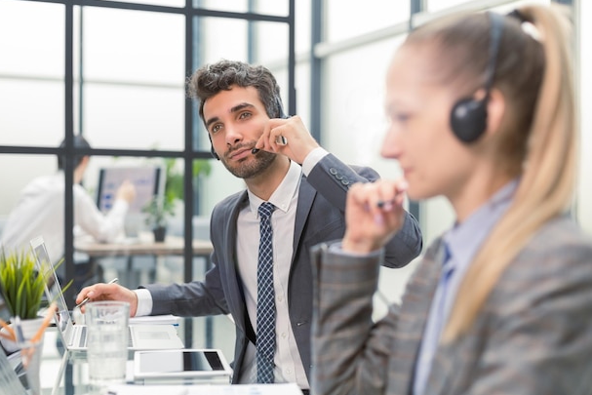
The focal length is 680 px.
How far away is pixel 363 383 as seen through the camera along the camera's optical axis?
1012 mm

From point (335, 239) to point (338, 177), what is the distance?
8.6 inches

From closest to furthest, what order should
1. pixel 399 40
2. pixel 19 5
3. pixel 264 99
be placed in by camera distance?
1. pixel 264 99
2. pixel 19 5
3. pixel 399 40

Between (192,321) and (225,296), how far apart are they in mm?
237

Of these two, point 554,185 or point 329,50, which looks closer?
point 554,185

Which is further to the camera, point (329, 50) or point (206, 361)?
point (329, 50)

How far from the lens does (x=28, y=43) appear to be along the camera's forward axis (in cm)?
320

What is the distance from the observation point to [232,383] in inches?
54.1

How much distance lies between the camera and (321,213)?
1.78m

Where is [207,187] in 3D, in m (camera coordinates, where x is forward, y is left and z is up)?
(3.73, 0.49, 0.05)

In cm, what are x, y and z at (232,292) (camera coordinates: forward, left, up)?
(182, 17, -25)

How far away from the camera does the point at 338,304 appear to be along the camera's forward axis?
1010mm

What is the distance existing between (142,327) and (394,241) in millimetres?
710

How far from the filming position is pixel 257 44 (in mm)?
3744

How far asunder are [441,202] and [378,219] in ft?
12.7

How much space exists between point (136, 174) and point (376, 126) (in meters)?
2.22

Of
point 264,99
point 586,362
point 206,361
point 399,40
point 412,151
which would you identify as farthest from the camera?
point 399,40

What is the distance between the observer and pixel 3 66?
3.19 meters

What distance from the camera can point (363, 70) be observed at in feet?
18.4

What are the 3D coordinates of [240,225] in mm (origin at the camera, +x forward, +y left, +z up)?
(1918, 157, -80)

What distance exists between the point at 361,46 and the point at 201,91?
391 centimetres

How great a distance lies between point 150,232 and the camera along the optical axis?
3.90m

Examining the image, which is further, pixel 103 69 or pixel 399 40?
pixel 399 40
